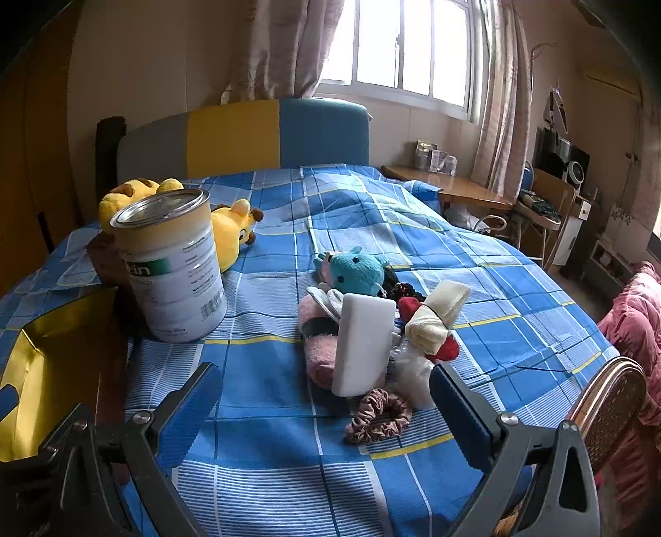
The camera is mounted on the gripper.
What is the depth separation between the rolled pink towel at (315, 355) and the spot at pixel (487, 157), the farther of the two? around 0.931 m
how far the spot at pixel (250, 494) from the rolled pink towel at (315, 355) around 0.150 m
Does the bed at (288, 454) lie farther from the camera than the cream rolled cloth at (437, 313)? no
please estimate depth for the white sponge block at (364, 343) around 0.229 m
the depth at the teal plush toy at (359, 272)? around 0.307 m
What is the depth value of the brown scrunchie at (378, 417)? around 0.218 m
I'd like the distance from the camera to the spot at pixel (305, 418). around 0.218 m
